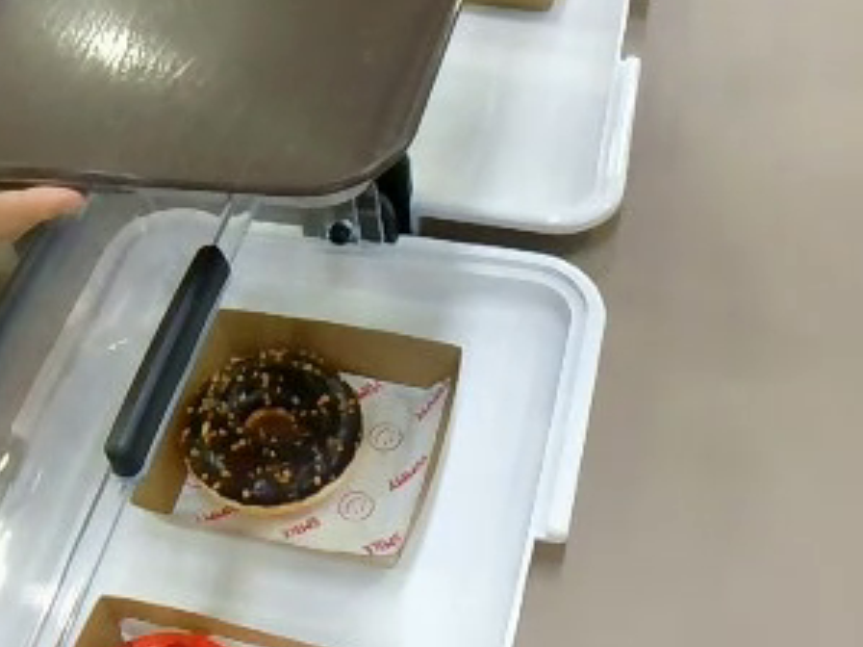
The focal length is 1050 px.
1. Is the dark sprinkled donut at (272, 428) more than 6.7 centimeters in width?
yes
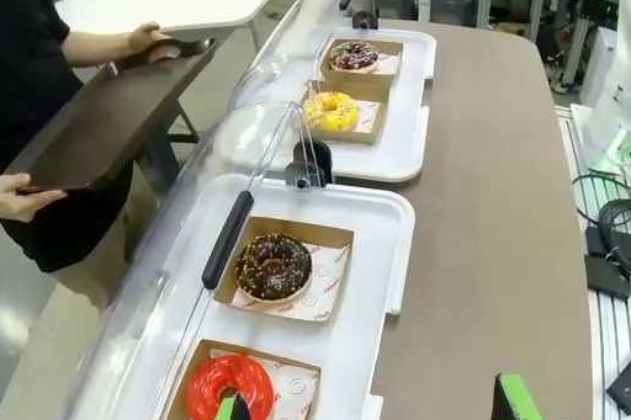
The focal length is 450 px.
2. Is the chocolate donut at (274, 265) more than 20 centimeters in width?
no
